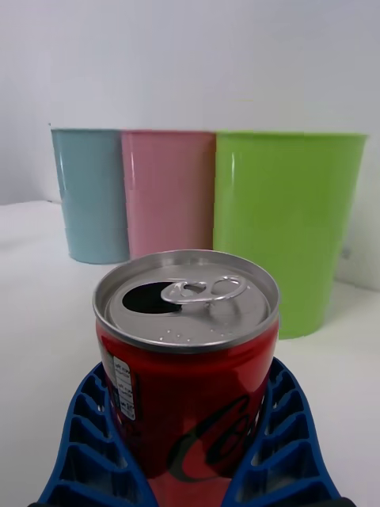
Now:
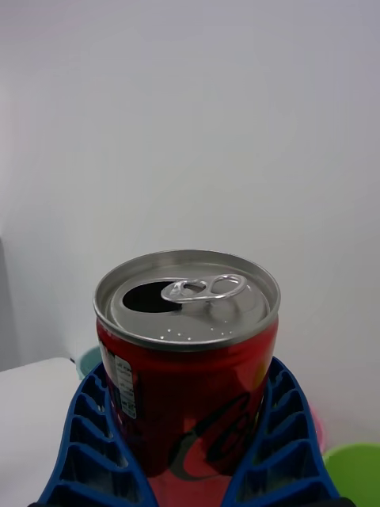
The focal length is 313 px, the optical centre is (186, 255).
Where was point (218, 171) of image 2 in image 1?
out of view
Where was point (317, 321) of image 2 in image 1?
[241, 82]
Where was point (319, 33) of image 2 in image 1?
out of view
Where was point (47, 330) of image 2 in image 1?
[20, 181]
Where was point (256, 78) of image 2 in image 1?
out of view
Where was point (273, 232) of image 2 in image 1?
[205, 8]
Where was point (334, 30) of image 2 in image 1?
out of view
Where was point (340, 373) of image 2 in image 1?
[256, 120]
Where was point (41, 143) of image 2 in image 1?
out of view
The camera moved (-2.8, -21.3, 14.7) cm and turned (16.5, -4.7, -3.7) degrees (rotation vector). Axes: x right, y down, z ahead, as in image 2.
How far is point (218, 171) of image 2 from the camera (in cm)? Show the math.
In image 1: out of view, so can't triangulate
Depth ≈ 52.4 cm
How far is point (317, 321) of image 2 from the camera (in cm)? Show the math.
In image 1: (241, 82)
Lens distortion: small
Without the rotation = (241, 82) rotated by (-16.5, 4.7, 3.7) degrees = (268, 188)
Shift in y = 188 - 321 = -133 px
Pixels from centre = 188 - 255 = -67 px
Depth = (focal length * move down - pixels from centre * move ahead) / shift = (313 * (-21.3) - (-67) * 14.7) / (-133) = (-6666.9 - (-984.9)) / (-133) = -5682 / (-133) = 42.7 cm
